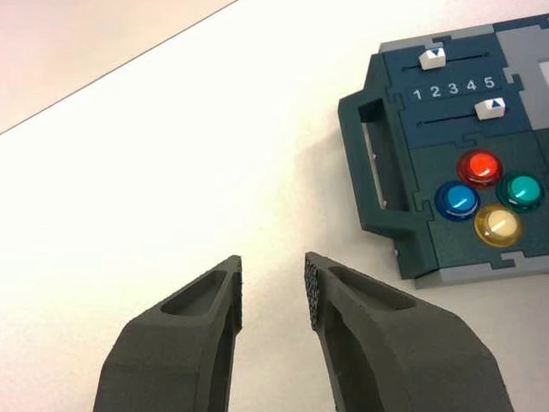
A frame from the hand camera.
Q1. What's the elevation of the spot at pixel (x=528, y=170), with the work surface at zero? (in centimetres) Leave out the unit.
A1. 8.6

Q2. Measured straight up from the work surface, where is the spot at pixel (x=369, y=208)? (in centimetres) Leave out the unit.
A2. 8.5

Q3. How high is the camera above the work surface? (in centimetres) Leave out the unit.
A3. 38.9

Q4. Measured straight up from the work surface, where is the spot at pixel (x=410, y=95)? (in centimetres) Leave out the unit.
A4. 8.7

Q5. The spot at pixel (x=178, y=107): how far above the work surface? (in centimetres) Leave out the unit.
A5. 0.0

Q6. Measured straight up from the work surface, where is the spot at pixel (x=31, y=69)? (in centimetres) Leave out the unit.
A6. 6.0

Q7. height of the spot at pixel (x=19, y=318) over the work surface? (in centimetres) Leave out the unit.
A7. 0.0

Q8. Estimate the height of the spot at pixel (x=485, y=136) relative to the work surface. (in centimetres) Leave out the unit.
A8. 8.6

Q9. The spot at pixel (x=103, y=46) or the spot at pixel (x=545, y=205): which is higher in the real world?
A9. spot at pixel (x=545, y=205)

